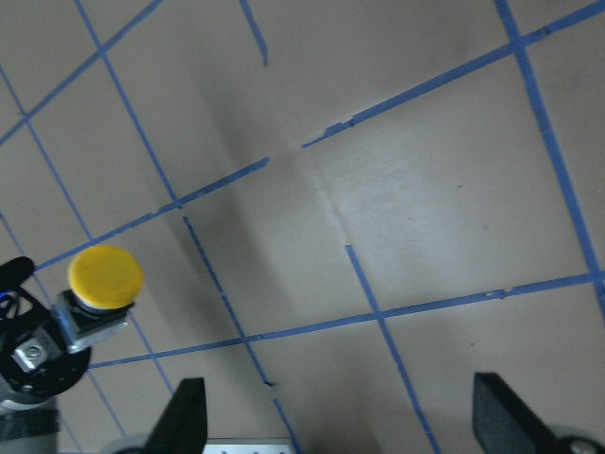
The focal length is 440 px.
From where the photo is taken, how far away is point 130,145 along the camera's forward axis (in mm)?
664

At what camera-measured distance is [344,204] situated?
53.8 centimetres

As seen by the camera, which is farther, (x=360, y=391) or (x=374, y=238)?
(x=360, y=391)

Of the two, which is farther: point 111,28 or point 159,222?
point 159,222

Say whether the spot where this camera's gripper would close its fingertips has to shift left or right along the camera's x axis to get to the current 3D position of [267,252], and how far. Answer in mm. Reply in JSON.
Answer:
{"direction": "left", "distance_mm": 64}

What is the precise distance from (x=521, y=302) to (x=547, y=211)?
0.11m

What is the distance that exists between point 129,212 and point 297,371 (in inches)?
14.57

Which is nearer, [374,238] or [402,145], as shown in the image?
[402,145]

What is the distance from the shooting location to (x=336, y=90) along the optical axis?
1.619ft

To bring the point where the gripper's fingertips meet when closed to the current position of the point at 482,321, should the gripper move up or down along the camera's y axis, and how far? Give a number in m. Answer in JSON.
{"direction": "down", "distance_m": 0.050}

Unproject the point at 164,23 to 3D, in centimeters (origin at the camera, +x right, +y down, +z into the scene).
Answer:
(-17.8, -26.3, 56.1)

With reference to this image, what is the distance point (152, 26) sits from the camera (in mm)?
572

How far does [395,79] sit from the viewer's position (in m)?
0.46

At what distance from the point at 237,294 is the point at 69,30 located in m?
0.46

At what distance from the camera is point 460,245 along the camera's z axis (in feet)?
1.61

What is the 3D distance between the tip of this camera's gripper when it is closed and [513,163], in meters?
0.36

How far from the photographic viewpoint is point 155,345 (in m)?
0.81

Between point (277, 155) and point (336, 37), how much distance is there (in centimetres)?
15.7

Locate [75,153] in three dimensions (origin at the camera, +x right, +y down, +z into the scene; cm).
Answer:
(-37.9, -12.4, 72.7)

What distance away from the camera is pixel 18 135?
2.547 ft

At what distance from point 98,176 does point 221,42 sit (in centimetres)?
33.2

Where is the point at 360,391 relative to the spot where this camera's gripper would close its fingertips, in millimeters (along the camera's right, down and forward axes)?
(69, 174, 465)

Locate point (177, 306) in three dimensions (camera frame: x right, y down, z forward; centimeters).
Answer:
(-21.4, 13.3, 74.5)

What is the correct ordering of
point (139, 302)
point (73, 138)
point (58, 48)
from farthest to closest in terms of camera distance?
point (139, 302) > point (73, 138) > point (58, 48)

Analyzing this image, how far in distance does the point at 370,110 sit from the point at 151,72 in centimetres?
31.4

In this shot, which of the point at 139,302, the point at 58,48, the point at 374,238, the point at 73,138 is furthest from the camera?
the point at 139,302

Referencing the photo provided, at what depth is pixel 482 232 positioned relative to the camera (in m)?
0.47
